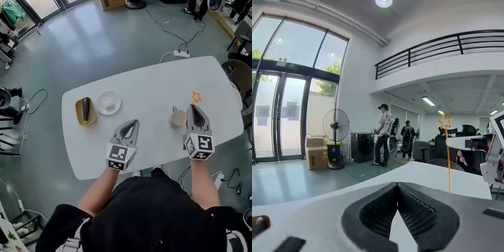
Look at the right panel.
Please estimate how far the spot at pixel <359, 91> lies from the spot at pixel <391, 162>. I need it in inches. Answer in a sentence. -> The real-world distance between the spot at pixel <359, 91> and the spot at pixel <391, 162> is approximately 113.2 in.
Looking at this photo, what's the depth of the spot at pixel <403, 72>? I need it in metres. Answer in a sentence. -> From where the picture was taken, the spot at pixel <403, 72> is about 2.822 m away.
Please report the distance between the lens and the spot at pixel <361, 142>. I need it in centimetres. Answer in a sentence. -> The camera is separated from the spot at pixel <361, 142> by 293.1 cm.
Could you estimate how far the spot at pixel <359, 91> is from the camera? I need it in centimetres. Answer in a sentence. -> The spot at pixel <359, 91> is at a depth of 370.6 cm.
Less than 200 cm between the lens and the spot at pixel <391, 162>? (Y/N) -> N
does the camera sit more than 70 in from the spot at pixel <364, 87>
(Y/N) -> Y
